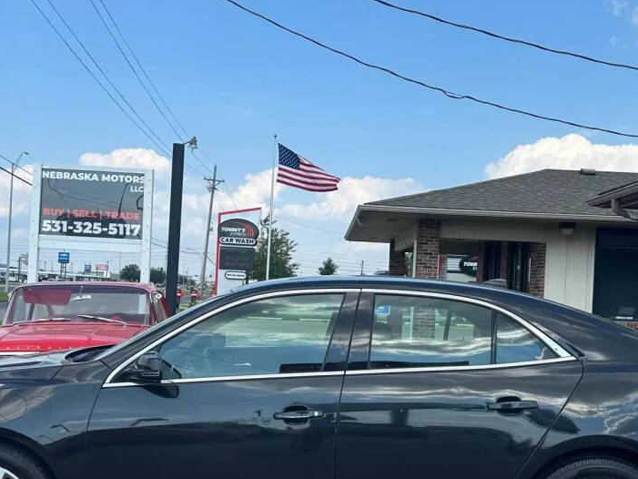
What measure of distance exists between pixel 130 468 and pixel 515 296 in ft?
7.02

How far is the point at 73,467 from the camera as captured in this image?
170 inches

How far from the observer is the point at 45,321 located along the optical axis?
29.3ft

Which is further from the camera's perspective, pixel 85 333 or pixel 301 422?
pixel 85 333

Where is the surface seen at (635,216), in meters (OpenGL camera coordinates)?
(4.44, 0.32, -12.67)

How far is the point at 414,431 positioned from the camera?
170 inches

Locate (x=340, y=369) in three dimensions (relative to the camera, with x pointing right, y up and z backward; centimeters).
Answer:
(11, -65, -447)

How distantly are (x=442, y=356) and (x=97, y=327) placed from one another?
15.9 ft

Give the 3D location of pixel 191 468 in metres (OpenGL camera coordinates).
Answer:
(-0.61, -1.10, -4.30)

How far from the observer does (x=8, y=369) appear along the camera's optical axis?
15.3 feet

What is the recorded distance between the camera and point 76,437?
4315 mm

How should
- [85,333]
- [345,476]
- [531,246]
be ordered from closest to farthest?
[345,476], [85,333], [531,246]

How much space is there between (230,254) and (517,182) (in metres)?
6.56

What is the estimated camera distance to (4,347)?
7533 mm

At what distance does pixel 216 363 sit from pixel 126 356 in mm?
445

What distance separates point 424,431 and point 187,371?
1216 millimetres

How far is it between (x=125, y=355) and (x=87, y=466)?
57 centimetres

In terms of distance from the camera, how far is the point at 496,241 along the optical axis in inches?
776

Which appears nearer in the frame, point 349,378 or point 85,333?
point 349,378

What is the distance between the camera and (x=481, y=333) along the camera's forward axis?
459 cm

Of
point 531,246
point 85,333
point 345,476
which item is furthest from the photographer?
point 531,246

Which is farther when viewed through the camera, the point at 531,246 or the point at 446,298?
the point at 531,246

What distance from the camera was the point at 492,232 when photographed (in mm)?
17961
